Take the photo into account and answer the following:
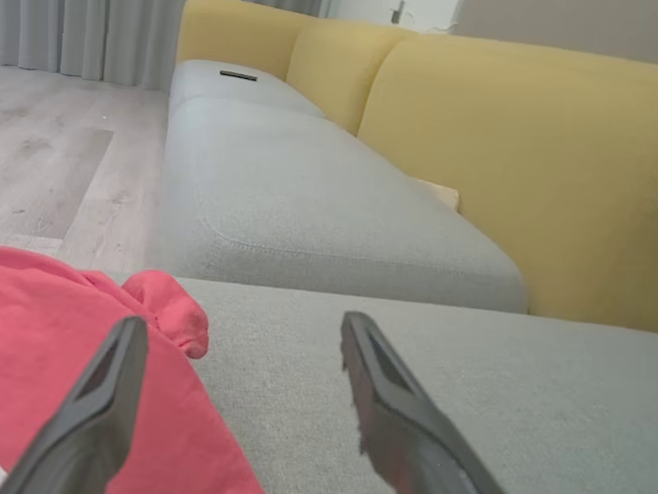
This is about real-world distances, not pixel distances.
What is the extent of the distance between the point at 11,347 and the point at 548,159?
914mm

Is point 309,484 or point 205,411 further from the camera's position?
point 309,484

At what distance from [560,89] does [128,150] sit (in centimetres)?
162.2

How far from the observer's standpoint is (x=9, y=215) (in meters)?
1.209

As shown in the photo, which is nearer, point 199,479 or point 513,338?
point 199,479

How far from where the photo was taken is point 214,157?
93.3 cm

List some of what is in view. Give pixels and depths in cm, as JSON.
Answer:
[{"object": "shirt", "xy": [1, 357], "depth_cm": 18.4}]

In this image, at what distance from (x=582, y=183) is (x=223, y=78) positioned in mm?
1434

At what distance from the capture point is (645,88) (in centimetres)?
82.0

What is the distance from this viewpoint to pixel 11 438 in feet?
0.535

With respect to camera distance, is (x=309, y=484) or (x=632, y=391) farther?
(x=632, y=391)

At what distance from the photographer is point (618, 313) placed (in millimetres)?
815

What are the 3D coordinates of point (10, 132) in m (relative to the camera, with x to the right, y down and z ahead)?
(-1.277, -0.472, 1.819)

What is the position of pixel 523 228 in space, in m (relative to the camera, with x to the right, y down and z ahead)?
(0.340, -0.030, 0.945)

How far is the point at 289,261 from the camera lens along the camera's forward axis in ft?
2.237

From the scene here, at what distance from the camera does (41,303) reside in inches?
8.18

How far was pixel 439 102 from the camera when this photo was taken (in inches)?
51.11

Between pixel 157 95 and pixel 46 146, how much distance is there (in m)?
1.606
